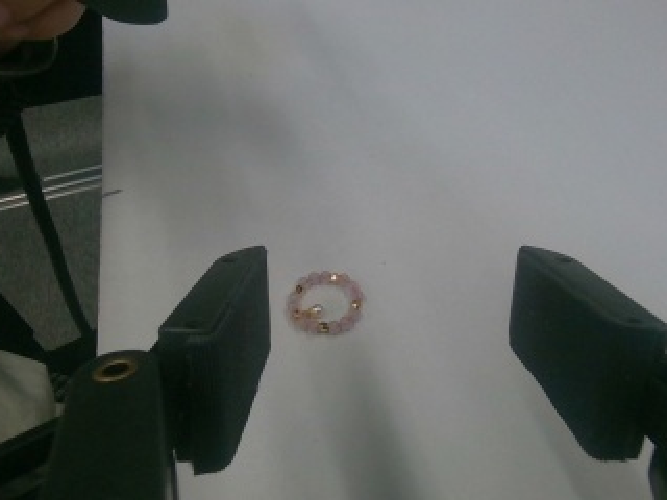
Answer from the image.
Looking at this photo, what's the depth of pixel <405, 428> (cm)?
about 14.4 cm
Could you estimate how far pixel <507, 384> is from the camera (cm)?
about 15.0 cm
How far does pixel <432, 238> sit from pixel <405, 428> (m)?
about 0.077 m
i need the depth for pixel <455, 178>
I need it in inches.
about 8.1 in
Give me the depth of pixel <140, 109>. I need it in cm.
about 24.4 cm
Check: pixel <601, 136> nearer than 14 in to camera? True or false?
true
